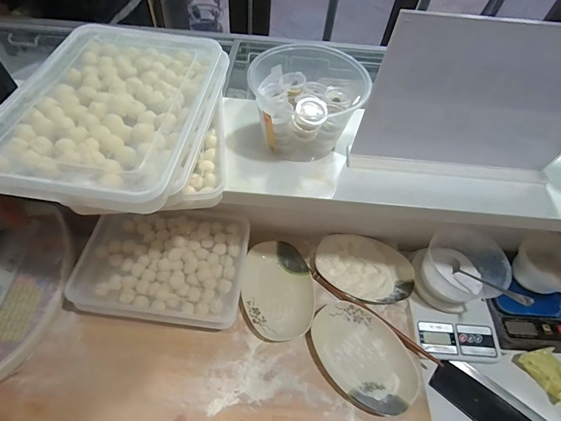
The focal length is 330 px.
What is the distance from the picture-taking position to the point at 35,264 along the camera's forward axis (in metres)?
0.576

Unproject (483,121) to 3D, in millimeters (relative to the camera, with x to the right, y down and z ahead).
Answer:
(279, -123, 471)

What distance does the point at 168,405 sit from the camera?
0.531 metres

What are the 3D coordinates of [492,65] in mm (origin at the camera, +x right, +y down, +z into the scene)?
(249, -171, 403)

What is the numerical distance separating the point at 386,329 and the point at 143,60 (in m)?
0.602

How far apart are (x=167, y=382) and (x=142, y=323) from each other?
0.379 ft

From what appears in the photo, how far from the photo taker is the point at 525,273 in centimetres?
67.6

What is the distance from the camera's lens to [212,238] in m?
0.660

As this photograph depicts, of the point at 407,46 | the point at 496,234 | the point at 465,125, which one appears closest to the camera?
the point at 407,46

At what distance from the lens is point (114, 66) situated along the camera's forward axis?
0.461m

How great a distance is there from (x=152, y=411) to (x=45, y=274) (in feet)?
1.000

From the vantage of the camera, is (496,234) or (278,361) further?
(496,234)

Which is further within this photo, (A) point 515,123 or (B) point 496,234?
(B) point 496,234

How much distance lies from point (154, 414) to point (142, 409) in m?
0.021

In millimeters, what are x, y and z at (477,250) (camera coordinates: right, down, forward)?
(388, 80, 674)

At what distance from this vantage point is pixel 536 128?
476mm

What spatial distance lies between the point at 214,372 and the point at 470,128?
55.4cm

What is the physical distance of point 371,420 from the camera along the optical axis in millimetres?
544

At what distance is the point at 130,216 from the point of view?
2.190 ft

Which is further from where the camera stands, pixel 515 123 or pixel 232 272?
pixel 232 272

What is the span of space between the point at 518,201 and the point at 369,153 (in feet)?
0.732

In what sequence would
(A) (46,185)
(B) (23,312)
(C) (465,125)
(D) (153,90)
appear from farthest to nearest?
(B) (23,312) → (C) (465,125) → (D) (153,90) → (A) (46,185)

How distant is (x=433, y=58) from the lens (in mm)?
395
